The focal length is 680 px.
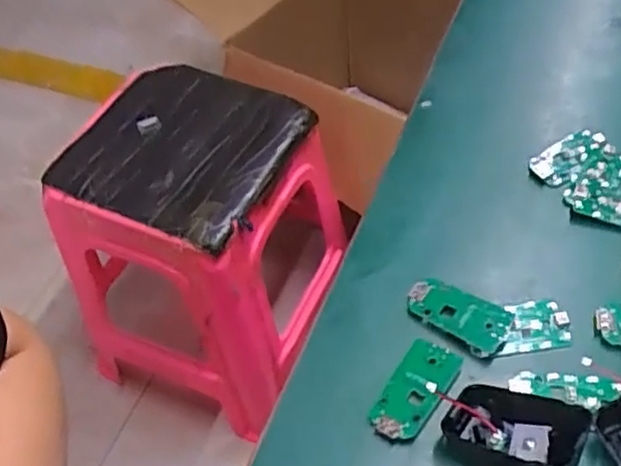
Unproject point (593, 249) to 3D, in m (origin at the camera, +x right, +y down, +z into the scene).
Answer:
(0.187, 0.011, 0.444)

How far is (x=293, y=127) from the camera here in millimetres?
949

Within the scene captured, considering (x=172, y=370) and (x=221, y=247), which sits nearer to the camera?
(x=221, y=247)

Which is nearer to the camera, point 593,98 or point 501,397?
point 501,397

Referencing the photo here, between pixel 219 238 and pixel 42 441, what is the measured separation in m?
0.516

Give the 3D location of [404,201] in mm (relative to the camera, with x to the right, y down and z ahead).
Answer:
(65, -22, 468)

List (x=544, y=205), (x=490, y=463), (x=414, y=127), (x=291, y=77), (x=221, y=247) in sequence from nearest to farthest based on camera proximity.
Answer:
(x=490, y=463), (x=544, y=205), (x=414, y=127), (x=221, y=247), (x=291, y=77)

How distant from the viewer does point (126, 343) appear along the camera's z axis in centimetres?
107.9

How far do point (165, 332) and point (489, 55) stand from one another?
36.15 inches

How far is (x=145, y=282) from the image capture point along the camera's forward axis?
50.60 inches

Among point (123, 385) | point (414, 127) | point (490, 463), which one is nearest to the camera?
point (490, 463)

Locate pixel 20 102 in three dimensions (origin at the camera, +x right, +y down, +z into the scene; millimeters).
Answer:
(-655, -295, 1538)

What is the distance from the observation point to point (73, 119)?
5.007 feet

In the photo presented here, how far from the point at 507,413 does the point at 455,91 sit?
28.5 centimetres

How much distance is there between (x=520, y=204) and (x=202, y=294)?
487 mm

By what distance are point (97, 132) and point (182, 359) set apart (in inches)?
14.35

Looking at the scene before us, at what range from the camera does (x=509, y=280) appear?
0.446 m

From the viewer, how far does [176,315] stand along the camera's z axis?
127.1cm

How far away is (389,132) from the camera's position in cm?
105.4

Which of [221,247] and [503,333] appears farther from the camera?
[221,247]

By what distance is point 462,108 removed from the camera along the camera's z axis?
0.557 metres

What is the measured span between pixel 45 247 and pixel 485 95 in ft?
4.016

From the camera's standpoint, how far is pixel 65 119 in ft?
4.987
